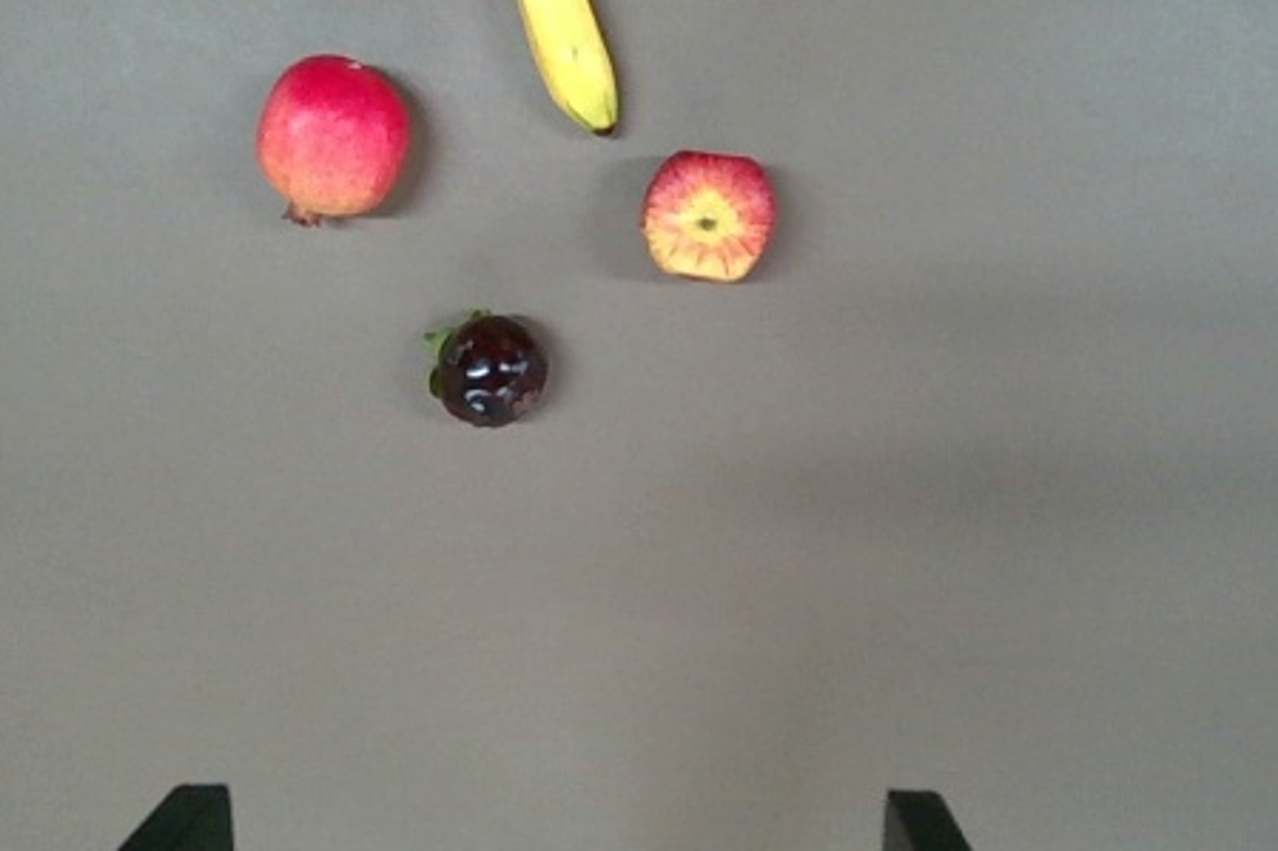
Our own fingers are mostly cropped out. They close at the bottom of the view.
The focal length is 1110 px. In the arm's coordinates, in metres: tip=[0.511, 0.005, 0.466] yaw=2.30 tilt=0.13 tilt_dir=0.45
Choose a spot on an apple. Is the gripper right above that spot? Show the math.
Apple: at (710, 203)
Going straight down, the gripper lands at: (638, 364)
Offset right in the image ≈ 0.040 m
Offset up in the image ≈ 0.089 m
Image right, in the arm's axes = (cos(yaw), sin(yaw)) = (cos(2.30), sin(2.30)) = (-0.666, 0.746)
Image up, in the arm's axes = (-sin(yaw), cos(yaw)) = (-0.746, -0.666)
Move = offset right × image right + offset up × image up = 0.040 × (-0.666, 0.746) + 0.089 × (-0.746, -0.666) = (-0.093, -0.029) m
Goal = tip + move = (0.511, 0.005) + (-0.093, -0.029) = (0.418, -0.024) m
Distance to move = √((-0.093)² + (-0.029)²) = 0.097 m
Lined up (within 0.02 m)? 0.097 ≥ 0.02, so no
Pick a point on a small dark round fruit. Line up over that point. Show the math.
Small dark round fruit: at (488, 377)
Going straight down, the gripper lands at: (638, 364)
Offset right in the image ≈ -0.078 m
Offset up in the image ≈ 0.001 m
Image right, in the arm's axes = (cos(yaw), sin(yaw)) = (cos(2.30), sin(2.30)) = (-0.666, 0.746)
Image up, in the arm's axes = (-sin(yaw), cos(yaw)) = (-0.746, -0.666)
Move = offset right × image right + offset up × image up = -0.078 × (-0.666, 0.746) + 0.001 × (-0.746, -0.666) = (0.051, -0.059) m
Goal = tip + move = (0.511, 0.005) + (0.051, -0.059) = (0.562, -0.054) m
Distance to move = √(0.051² + (-0.059)²) = 0.078 m
Already lined up (within 0.02 m)? 0.078 ≥ 0.02, so no
